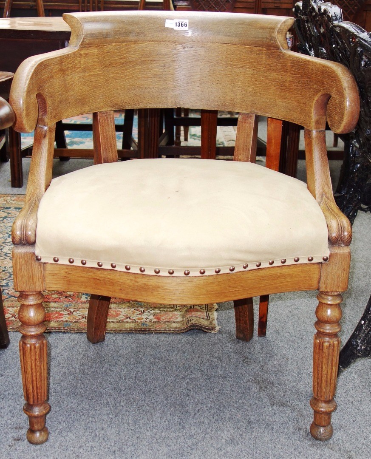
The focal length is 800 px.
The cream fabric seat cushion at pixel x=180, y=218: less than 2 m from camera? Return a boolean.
True

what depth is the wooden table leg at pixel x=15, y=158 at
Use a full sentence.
The wooden table leg at pixel x=15, y=158 has a depth from the camera of 3.028 m.

